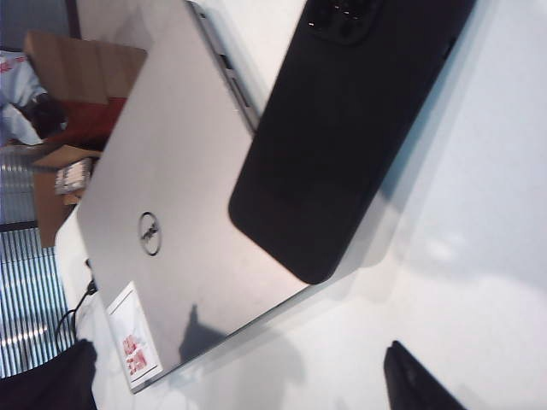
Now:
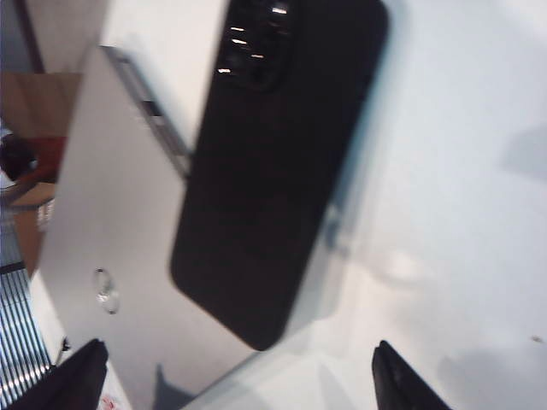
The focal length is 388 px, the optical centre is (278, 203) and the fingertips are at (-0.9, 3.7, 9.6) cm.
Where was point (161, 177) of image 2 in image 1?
[228, 128]
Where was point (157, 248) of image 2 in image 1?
[213, 193]
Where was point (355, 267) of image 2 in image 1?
[405, 225]
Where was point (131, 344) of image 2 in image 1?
[166, 285]
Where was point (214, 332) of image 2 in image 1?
[260, 272]
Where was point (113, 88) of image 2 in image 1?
[192, 40]
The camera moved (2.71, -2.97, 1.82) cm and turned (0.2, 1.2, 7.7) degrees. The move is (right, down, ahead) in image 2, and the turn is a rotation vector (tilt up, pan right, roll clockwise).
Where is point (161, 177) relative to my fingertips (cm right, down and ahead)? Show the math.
Same point in image 1: (228, 128)
Lens distortion: small
Without the rotation = (228, 128) rotated by (-0.2, -1.2, -7.7) degrees = (210, 137)
Shift in x = 210 - 161 = 49 px
Pixels from centre = 210 - 278 = -68 px
Depth = (focal length * move right - pixels from centre * move ahead) / shift = (388 * 2.71 - (-68) * 1.82) / 49 = (1051.48 - (-123.76)) / 49 = 1175.24 / 49 = 24.0 cm
Right of the camera = (x - centre x) * depth / focal length = (161 - 278) * 24.0 / 388 = -7.2 cm
Down from the camera = (y - centre y) * depth / focal length = (177 - 203) * 24.0 / 388 = -1.6 cm
Offset = (right, down, depth) - fingertips = (-7.2, -1.6, 24.0) - (-0.9, 3.7, 9.6) = (-6.3, -5.3, 14.4) cm
Would the fingertips close on that exact spot? no
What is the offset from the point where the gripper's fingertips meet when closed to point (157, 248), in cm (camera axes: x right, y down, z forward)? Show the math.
Same point in image 1: (213, 193)
Lens distortion: small
Without the rotation = (213, 193) rotated by (-0.2, -1.2, -7.7) degrees = (204, 204)
Shift in x = 204 - 157 = 47 px
Pixels from centre = 204 - 278 = -74 px
Depth = (focal length * move right - pixels from centre * move ahead) / shift = (388 * 2.71 - (-74) * 1.82) / 47 = (1051.48 - (-134.68)) / 47 = 1186.16 / 47 = 25.2 cm
Right of the camera = (x - centre x) * depth / focal length = (157 - 278) * 25.2 / 388 = -7.9 cm
Down from the camera = (y - centre y) * depth / focal length = (248 - 203) * 25.2 / 388 = 2.9 cm
Offset = (right, down, depth) - fingertips = (-7.9, 2.9, 25.2) - (-0.9, 3.7, 9.6) = (-7.0, -0.8, 15.6) cm
Would the fingertips close on that exact spot? no
